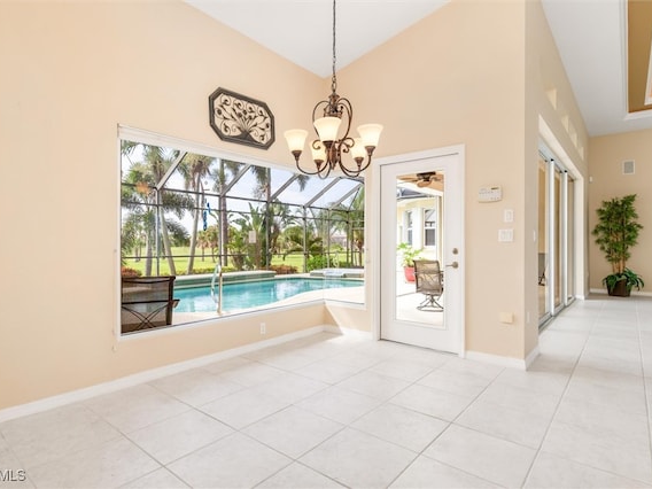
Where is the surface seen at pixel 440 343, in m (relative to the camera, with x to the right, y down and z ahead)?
(1.28, 1.12, 4.18)

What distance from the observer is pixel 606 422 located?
8.40ft

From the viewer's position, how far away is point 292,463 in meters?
2.06

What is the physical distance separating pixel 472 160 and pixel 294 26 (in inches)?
94.2

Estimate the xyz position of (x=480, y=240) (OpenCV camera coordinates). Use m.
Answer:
(1.59, -0.04, 3.85)

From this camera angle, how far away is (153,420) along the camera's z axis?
8.25 feet

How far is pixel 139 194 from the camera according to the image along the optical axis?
4.81 metres

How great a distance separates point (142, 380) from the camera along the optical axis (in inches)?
125

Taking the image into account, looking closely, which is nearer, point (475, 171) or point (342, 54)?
point (475, 171)

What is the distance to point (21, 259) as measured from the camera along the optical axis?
2504 millimetres

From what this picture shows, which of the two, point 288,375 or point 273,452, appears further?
point 288,375

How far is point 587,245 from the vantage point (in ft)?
27.3

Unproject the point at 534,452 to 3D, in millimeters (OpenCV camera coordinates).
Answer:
(1212, 1216, 2188)

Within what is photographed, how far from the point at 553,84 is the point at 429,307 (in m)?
3.41

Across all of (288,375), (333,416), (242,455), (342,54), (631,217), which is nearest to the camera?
(242,455)

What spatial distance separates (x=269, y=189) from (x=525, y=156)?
3.38m

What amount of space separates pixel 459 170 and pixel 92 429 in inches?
154

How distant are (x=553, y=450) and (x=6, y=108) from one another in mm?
4120

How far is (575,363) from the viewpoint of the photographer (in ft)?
12.6

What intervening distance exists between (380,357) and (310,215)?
2.51 meters

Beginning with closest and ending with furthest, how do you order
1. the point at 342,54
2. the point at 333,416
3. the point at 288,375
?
the point at 333,416
the point at 288,375
the point at 342,54

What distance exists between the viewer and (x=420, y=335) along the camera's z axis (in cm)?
434

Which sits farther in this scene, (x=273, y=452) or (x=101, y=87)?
(x=101, y=87)
